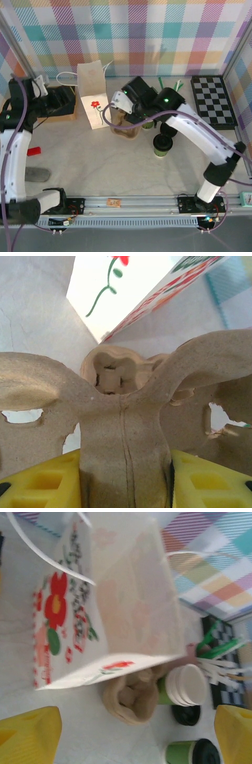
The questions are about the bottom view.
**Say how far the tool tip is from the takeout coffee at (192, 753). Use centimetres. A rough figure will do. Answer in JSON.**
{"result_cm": 42}

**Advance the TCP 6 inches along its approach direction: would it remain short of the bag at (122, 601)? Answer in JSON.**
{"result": true}

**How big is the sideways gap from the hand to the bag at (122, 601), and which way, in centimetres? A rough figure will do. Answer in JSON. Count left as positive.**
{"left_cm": 2}

